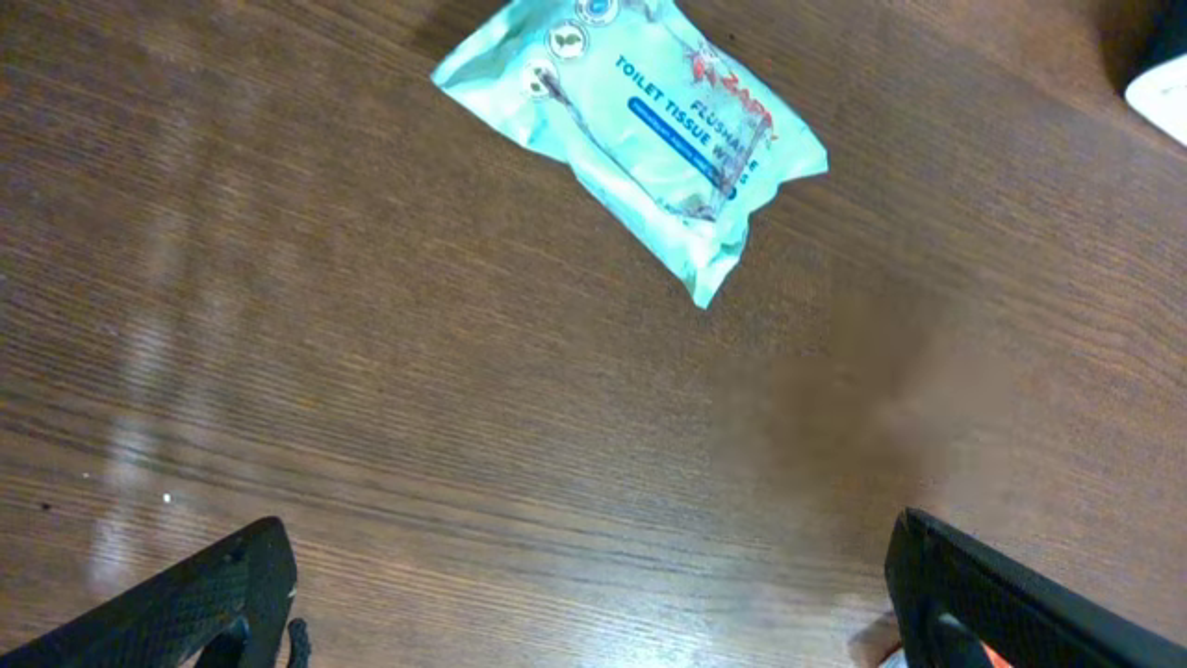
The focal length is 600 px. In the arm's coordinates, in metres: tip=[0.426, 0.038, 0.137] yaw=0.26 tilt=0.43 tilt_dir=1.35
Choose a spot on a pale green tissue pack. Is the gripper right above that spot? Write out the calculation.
Pale green tissue pack: at (596, 77)
Where the gripper would land: (517, 390)
Error right in the image ≈ 0.023 m
Error up in the image ≈ 0.109 m
Image right, in the arm's axes = (cos(yaw), sin(yaw)) = (cos(0.26), sin(0.26)) = (0.966, 0.257)
Image up, in the arm's axes = (-sin(yaw), cos(yaw)) = (-0.257, 0.966)
Move = error right × image right + error up × image up = 0.023 × (0.966, 0.257) + 0.109 × (-0.257, 0.966) = (-0.006, 0.111) m
New position = tip + move = (0.426, 0.038) + (-0.006, 0.111) = (0.420, 0.149) m
Distance to move = √((-0.006)² + 0.111²) = 0.111 m
Lined up (within 0.02 m)? 0.111 ≥ 0.02, so no
